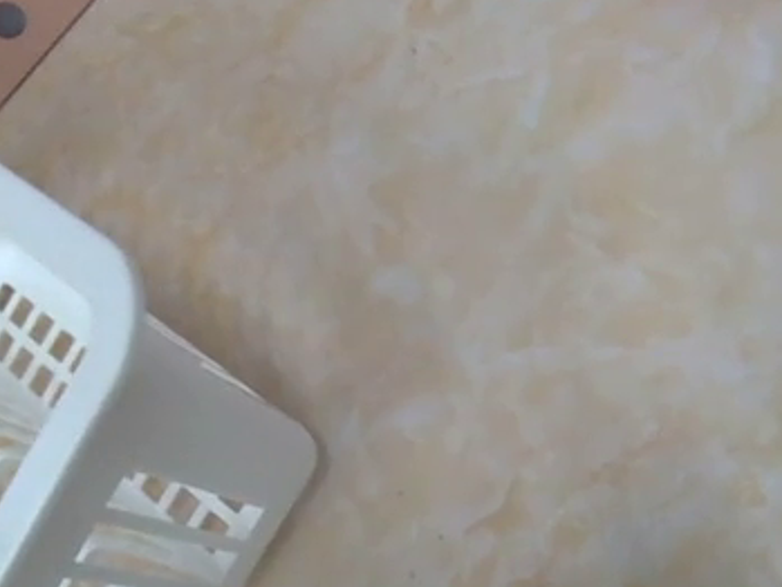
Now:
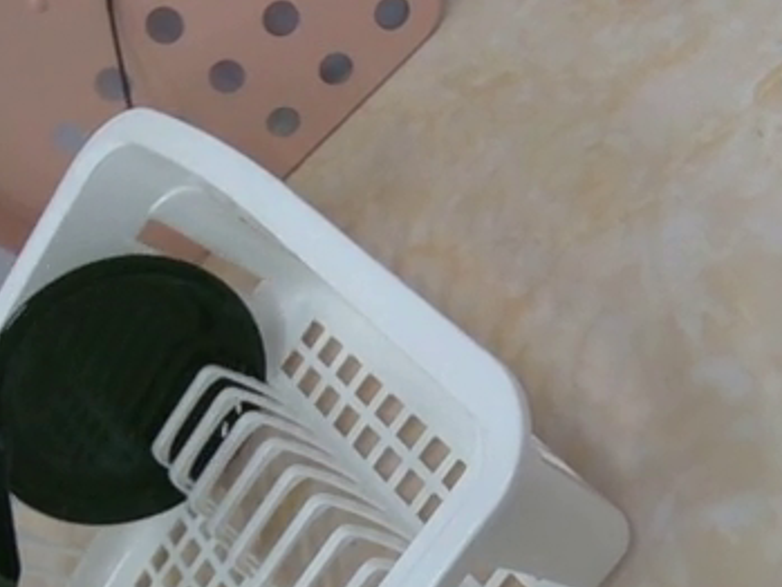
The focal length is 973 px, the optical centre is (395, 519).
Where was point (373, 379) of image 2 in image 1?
[66, 333]
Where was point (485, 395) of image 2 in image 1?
[97, 277]
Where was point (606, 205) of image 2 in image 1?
[279, 133]
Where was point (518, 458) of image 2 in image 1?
[133, 333]
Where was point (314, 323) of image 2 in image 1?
[4, 286]
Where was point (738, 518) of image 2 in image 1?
[420, 419]
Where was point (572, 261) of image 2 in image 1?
[252, 191]
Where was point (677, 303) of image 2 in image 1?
[351, 220]
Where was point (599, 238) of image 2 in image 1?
[275, 166]
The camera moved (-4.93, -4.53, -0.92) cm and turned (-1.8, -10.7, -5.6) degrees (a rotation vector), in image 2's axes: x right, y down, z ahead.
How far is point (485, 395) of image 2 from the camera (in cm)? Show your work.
In image 1: (97, 277)
Lens distortion: small
Corrected for the turn = (97, 277) rotated by (1.8, 10.7, 5.6) degrees = (311, 235)
Parallax in x = 311 − 485 = -174 px
Pixels from centre = 311 − 395 = -84 px
Depth = (focal length × move right − pixels from centre × move ahead) / parallax = (973 × (-4.93) − (-84) × (-0.92)) / (-174) = (-4796.89 − 77.28) / (-174) = -4874.17 / (-174) = 28.0 cm
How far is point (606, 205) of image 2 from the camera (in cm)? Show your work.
In image 1: (279, 133)
Lens distortion: small
Corrected for the turn = (279, 133) rotated by (1.8, 10.7, 5.6) degrees = (501, 97)
Parallax in y = 97 − 205 = -108 px
Pixels from centre = 97 − 519 = -422 px
Depth = (focal length × move down − pixels from centre × move ahead) / parallax = (973 × (-4.53) − (-422) × (-0.92)) / (-108) = (-4407.69 − 388.24) / (-108) = -4795.93 / (-108) = 44.4 cm
